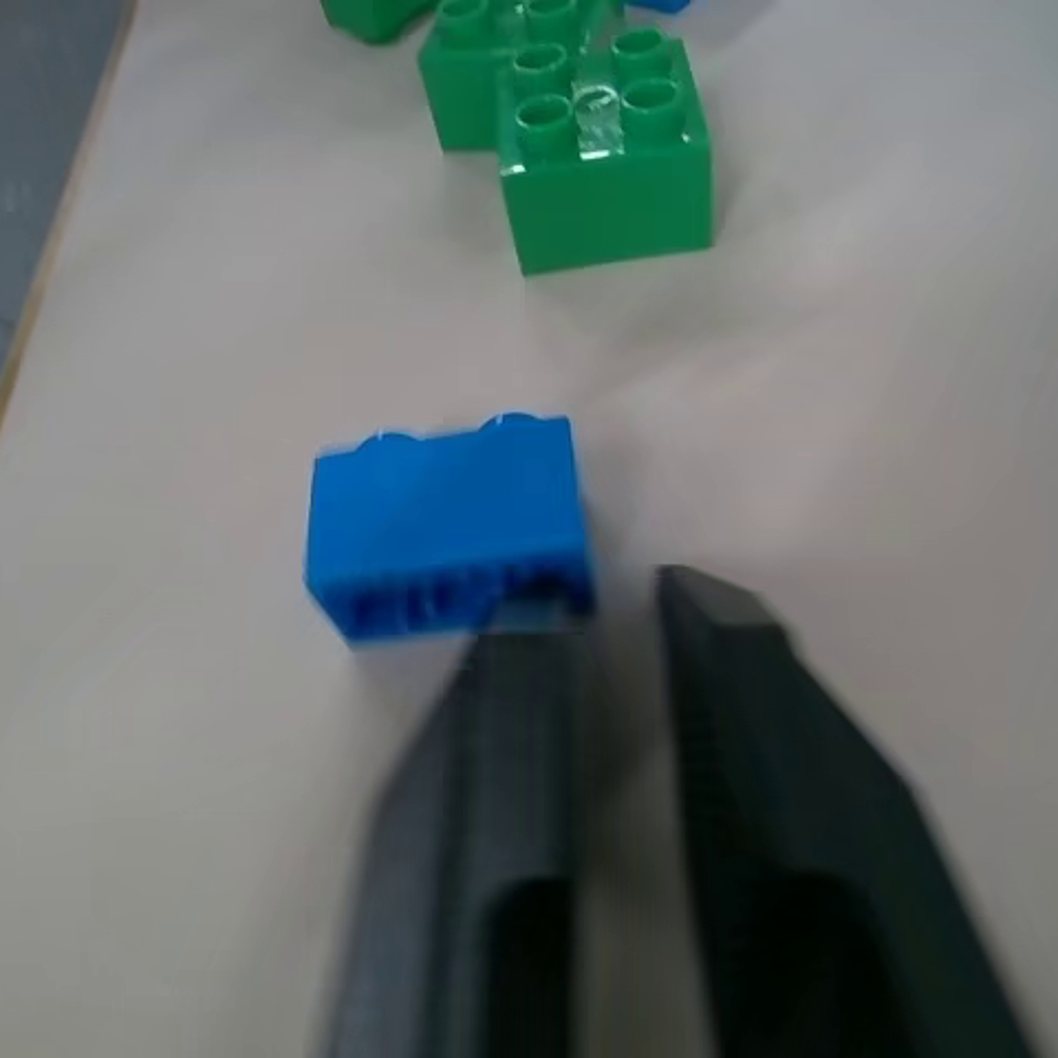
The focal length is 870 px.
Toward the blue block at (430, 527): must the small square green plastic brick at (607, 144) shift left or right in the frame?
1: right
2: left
2
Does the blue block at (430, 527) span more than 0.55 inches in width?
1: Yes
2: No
1
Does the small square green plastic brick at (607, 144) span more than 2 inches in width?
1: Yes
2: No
2
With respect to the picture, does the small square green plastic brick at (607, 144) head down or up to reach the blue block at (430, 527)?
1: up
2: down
2
